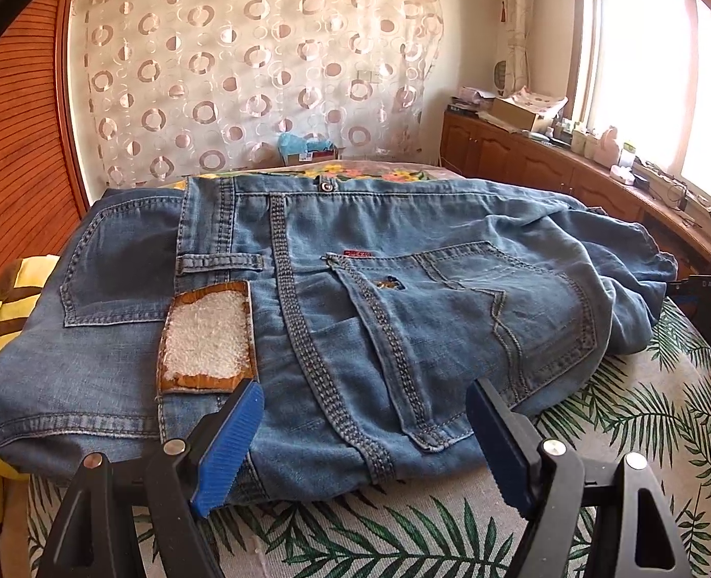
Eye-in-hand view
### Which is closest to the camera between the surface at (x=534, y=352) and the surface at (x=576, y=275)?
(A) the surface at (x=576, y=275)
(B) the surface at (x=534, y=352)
(B) the surface at (x=534, y=352)

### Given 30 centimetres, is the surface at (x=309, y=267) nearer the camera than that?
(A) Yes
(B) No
(A) Yes

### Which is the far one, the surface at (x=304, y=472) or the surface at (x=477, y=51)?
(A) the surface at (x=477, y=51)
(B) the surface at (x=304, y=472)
(A) the surface at (x=477, y=51)

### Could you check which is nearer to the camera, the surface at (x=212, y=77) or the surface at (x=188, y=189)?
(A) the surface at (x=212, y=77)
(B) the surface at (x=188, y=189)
(B) the surface at (x=188, y=189)

